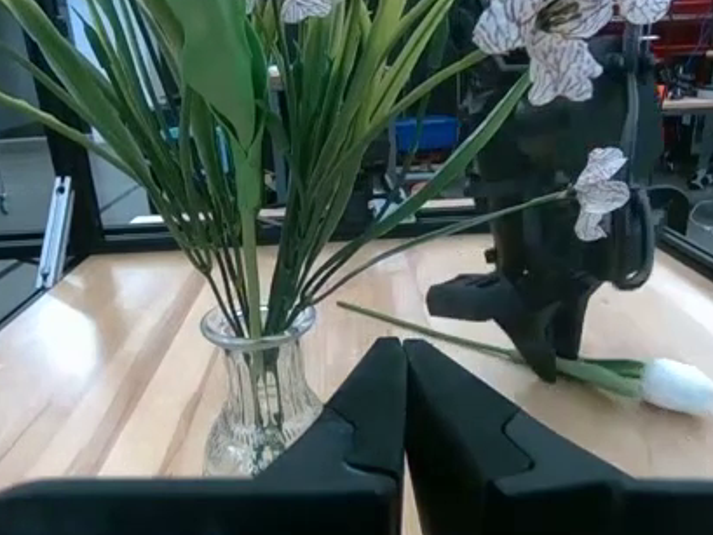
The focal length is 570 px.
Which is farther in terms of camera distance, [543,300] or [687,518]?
[543,300]

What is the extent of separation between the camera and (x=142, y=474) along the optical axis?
0.348m

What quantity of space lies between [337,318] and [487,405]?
46.9 cm

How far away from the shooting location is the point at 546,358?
41.0 centimetres

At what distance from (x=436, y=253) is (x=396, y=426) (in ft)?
2.081

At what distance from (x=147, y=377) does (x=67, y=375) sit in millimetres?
71

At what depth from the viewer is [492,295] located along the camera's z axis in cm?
36.2

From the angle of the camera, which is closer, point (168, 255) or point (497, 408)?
point (497, 408)

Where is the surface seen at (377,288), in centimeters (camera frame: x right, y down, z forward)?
(2.2, 2.2, 60.6)

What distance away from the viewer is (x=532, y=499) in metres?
0.052

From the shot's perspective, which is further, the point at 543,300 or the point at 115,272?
the point at 115,272

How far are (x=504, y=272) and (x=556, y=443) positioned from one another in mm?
334

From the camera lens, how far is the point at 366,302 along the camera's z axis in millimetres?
574

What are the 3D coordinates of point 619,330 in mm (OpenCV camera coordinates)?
(230, 55, 494)

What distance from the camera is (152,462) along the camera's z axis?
358 mm

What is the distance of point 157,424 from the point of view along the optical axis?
0.395 m

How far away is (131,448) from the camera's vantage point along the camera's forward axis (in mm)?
372
